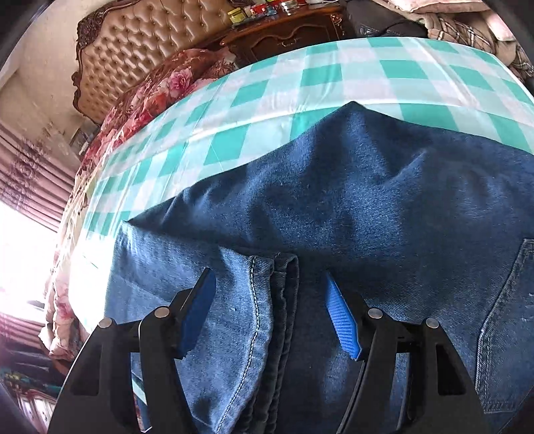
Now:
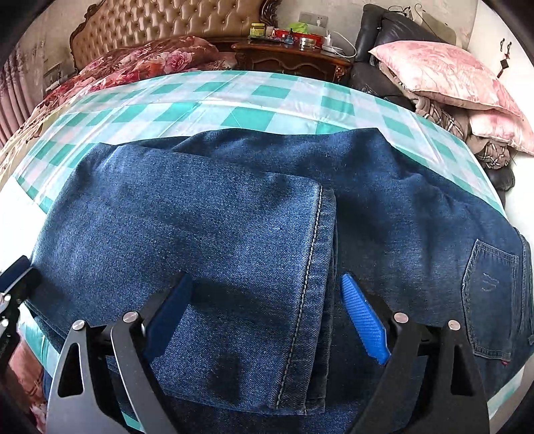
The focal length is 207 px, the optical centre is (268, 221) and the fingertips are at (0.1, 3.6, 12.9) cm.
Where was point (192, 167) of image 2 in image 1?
[171, 252]
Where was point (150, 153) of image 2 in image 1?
[146, 238]
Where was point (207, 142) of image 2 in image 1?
[186, 202]
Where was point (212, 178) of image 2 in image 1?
[185, 262]
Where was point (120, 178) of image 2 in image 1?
[137, 258]
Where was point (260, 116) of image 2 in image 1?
[236, 136]
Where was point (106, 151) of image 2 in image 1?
[127, 231]
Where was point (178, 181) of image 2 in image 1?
[167, 263]
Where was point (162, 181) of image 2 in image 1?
[159, 263]
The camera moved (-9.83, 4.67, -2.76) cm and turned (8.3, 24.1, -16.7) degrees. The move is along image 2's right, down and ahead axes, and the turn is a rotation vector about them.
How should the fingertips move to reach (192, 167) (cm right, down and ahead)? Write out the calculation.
In image 1: (171, 252)
Lens distortion: small
With the camera's turn undone = (171, 252) rotated by (-8.3, -24.1, 16.7) degrees = (10, 244)
Parallax in x = 10 - 192 = -182 px
Pixels from centre = 10 - 268 = -258 px
Depth = (focal length * move right - pixels from centre * move ahead) / parallax = (207 * (-9.83) - (-258) * (-2.76)) / (-182) = (-2034.81 - 712.08) / (-182) = -2746.89 / (-182) = 15.1 cm
Right of the camera ≈ -6.0 cm
Down from the camera ≈ -4.2 cm
Offset = (right, down, depth) - fingertips = (-6.0, -4.2, 15.1) - (0.1, 3.6, 12.9) = (-6.1, -7.8, 2.2) cm
Between the fingers? no
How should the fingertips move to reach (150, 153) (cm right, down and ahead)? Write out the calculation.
In image 1: (146, 238)
Lens distortion: large, but it has little effect on this depth
With the camera's turn undone = (146, 238) rotated by (-8.3, -24.1, 16.7) degrees = (-31, 213)
Parallax in x = -31 - 150 = -181 px
Pixels from centre = -31 - 268 = -299 px
Depth = (focal length * move right - pixels from centre * move ahead) / parallax = (207 * (-9.83) - (-299) * (-2.76)) / (-181) = (-2034.81 - 825.24) / (-181) = -2860.05 / (-181) = 15.8 cm
Right of the camera ≈ -10.7 cm
Down from the camera ≈ -6.2 cm
Offset = (right, down, depth) - fingertips = (-10.7, -6.2, 15.8) - (0.1, 3.6, 12.9) = (-10.8, -9.8, 2.9) cm
Between the fingers? no
